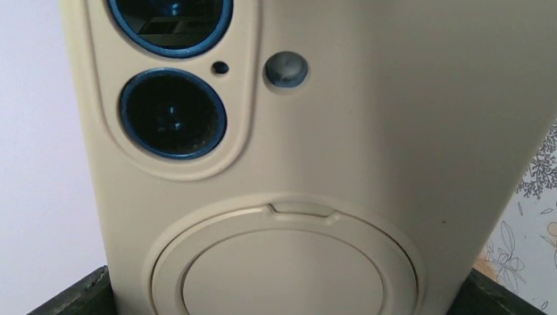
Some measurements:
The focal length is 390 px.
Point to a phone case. 394,111
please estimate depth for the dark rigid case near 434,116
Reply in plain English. There isn't a dark rigid case in this view.
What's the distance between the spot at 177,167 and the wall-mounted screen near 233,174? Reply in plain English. I don't see any wall-mounted screen in this image.
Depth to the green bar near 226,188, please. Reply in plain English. The camera can't see the green bar from here.
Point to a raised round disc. 283,280
